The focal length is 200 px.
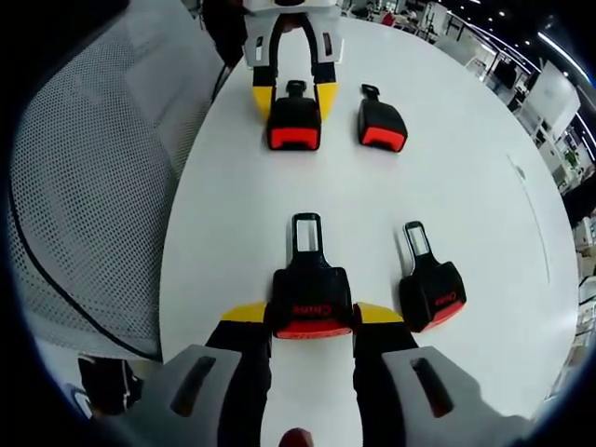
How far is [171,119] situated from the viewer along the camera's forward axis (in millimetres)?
175

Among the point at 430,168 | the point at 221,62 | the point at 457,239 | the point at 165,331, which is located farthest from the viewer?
the point at 221,62

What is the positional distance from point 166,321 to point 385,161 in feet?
0.866

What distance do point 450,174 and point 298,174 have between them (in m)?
0.203

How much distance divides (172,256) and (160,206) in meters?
0.060

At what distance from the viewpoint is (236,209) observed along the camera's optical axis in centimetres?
16.2

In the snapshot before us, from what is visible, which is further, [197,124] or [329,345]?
[197,124]

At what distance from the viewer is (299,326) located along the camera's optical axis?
0.354ft

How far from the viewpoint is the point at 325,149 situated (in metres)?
0.198

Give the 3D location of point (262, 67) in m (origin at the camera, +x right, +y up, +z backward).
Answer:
(-0.041, 0.153, -0.146)

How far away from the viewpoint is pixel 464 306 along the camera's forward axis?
0.138 m

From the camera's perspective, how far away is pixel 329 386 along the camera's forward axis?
0.110 metres

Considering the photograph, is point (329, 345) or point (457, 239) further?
point (457, 239)

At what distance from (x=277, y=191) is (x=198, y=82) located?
23.2 centimetres

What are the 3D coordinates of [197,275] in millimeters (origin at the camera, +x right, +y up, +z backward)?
(-85, -42, -137)

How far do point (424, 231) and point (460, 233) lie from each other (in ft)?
0.235

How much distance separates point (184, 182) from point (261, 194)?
0.275ft

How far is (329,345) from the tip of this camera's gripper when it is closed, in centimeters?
3.1

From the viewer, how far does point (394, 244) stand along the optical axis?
0.160 metres

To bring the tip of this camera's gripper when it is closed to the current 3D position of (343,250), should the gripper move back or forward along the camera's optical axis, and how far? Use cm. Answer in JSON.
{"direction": "forward", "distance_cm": 2.9}

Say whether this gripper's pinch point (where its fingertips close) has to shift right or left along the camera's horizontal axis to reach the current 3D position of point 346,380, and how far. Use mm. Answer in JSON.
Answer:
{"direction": "right", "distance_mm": 28}

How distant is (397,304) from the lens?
0.138m

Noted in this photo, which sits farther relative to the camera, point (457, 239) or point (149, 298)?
point (457, 239)

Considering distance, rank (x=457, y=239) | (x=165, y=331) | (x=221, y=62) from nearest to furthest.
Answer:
(x=165, y=331)
(x=457, y=239)
(x=221, y=62)

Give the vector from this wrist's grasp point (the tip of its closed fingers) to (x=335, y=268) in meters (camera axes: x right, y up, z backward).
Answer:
(0.017, 0.031, -0.005)

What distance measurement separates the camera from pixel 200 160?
0.598 feet

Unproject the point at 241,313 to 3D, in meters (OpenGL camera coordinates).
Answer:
(-0.032, -0.046, -0.090)
